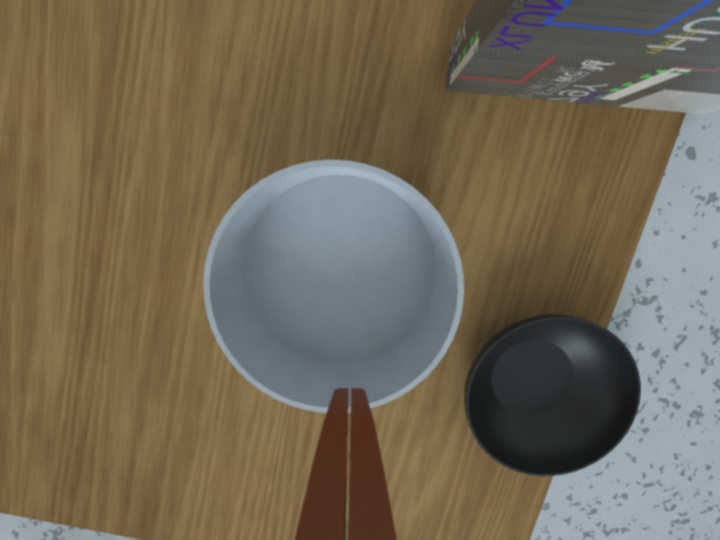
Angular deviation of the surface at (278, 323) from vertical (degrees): 90
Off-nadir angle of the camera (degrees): 11
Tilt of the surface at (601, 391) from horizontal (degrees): 41
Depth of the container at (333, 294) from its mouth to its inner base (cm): 4.6
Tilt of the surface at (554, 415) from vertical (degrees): 63
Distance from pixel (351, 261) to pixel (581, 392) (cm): 15.9
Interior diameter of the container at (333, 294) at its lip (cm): 10.9
